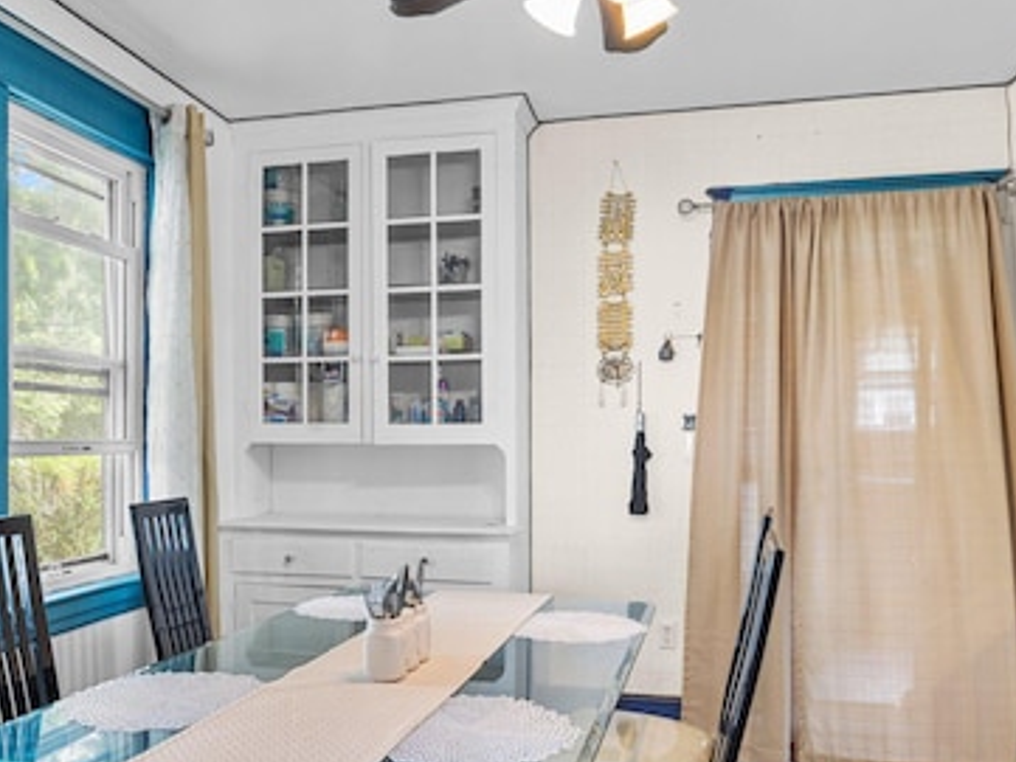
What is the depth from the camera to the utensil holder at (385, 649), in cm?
180.6
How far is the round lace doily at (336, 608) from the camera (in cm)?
254.7
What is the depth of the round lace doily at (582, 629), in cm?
231.4
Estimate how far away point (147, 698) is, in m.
1.725
